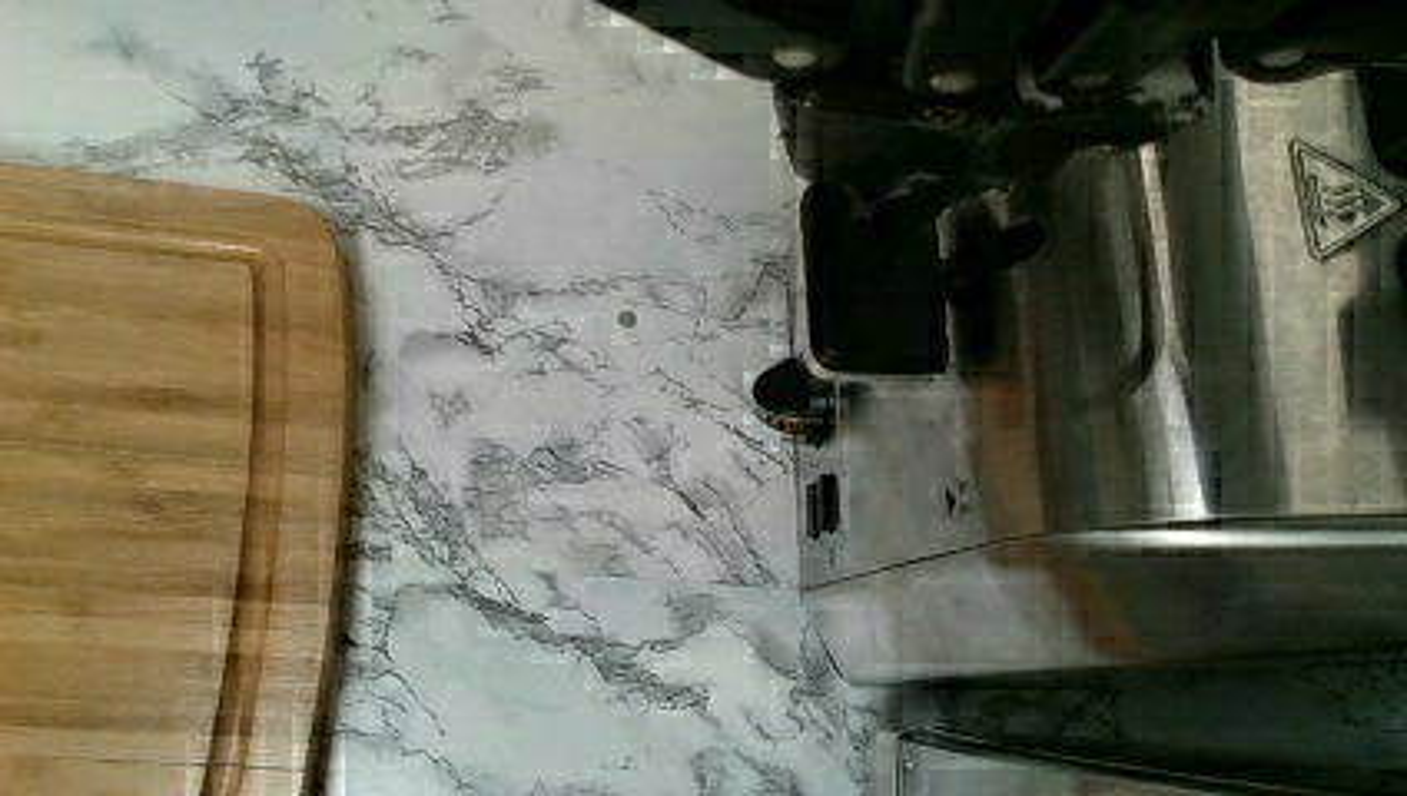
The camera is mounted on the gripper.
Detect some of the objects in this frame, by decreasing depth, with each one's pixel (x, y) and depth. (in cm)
- wooden cutting board: [174, 363], 30.1 cm
- stainless steel toaster: [1176, 426], 16.8 cm

